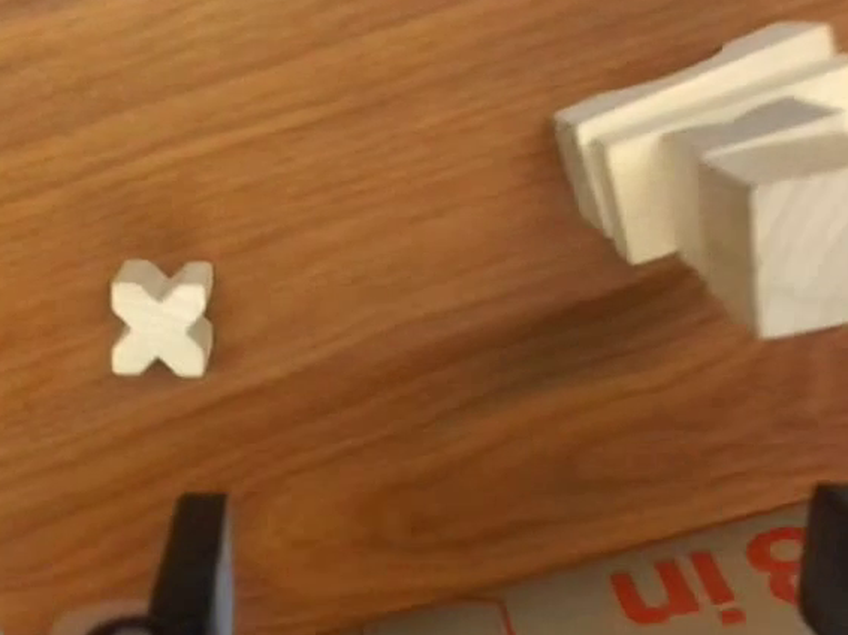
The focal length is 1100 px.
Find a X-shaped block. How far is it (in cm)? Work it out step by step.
Location: (156, 301)
Endpoints: (120, 318), (207, 318)
Apparent size = 207 − 120 = 87 px
Real size ≈ 2.3 cm
Distance from the camera = focal length × real size / apparent size = 1100 × 2.3 / 87 = 29.1 cm
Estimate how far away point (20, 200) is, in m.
0.292
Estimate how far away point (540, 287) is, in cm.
30.1
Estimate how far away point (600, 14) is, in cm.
27.5
